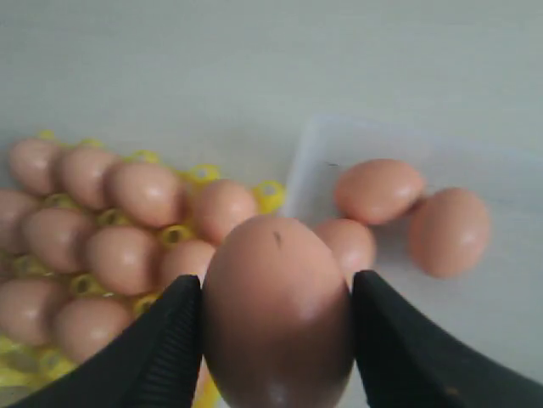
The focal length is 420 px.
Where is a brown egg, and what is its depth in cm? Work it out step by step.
Pixel: (376, 190)
Opposite edges: (349, 217), (403, 162)
Apparent span = √((403 - 349)² + (217 - 162)²) = 77 px
True span ≈ 4.9 cm
Distance from the camera = focal length × true span / apparent span = 420 × 4.9 / 77 = 26.7 cm
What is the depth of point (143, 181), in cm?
26.8
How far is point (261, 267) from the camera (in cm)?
10.3
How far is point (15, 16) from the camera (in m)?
0.457
